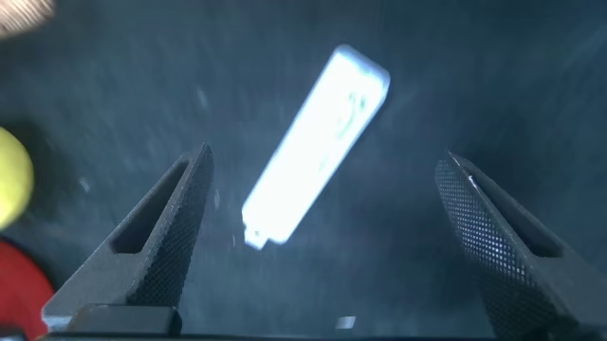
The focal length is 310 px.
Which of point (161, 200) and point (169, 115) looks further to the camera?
point (169, 115)

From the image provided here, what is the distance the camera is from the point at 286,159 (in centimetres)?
20.3

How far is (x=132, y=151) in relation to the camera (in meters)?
0.214

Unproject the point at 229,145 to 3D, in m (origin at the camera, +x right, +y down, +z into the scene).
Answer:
(-0.048, -0.019, 0.206)

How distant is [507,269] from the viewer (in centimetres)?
8.1

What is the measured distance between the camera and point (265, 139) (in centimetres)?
20.2

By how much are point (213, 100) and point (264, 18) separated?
0.191 feet

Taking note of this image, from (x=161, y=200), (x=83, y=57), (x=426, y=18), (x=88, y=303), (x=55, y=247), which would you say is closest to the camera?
(x=88, y=303)

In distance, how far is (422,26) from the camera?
16.8 centimetres

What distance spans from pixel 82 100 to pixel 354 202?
196mm

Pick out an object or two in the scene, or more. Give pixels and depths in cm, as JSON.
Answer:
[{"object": "pack", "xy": [318, 155], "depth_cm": 19.8}]

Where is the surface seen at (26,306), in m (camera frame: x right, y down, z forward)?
(-0.213, 0.103, 0.236)

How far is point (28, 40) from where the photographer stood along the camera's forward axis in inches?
7.57

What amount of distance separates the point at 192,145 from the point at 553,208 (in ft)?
0.799

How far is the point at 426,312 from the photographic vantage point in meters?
0.243

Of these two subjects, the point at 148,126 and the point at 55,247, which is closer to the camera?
the point at 148,126

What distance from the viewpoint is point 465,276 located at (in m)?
0.227

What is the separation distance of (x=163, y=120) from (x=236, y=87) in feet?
0.184
